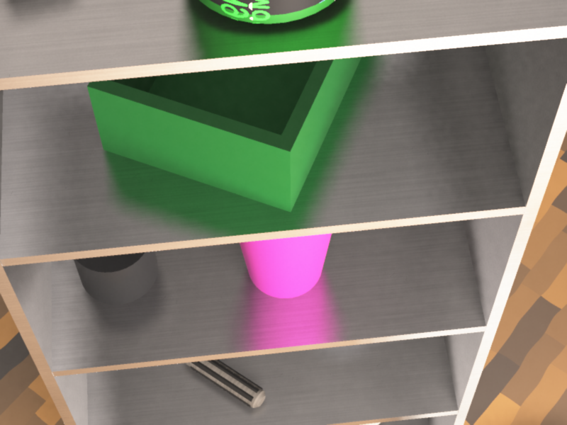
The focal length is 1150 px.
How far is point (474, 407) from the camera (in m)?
1.02
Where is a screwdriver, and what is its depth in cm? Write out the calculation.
Pixel: (229, 381)
Edges: (220, 387), (232, 369)
Span in the image = √((232 - 220)² + (387 - 369)²) = 22 px
Actual span ≈ 1.6 cm
Distance = focal length × actual span / span in the image = 1150 × 1.6 / 22 = 83.6 cm
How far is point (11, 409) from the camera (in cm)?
102.2
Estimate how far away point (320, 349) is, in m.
0.88
